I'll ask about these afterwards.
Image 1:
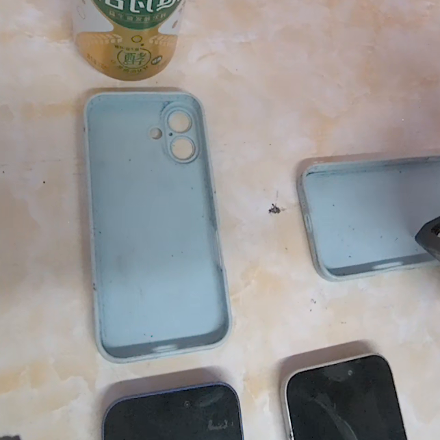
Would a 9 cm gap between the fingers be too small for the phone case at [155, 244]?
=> No
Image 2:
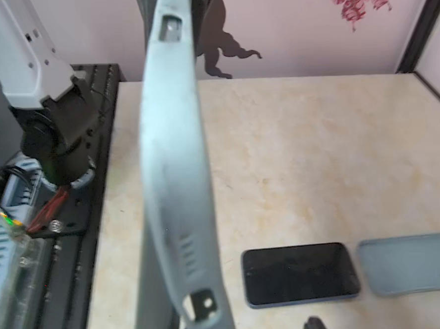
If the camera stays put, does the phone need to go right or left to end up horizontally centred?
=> left
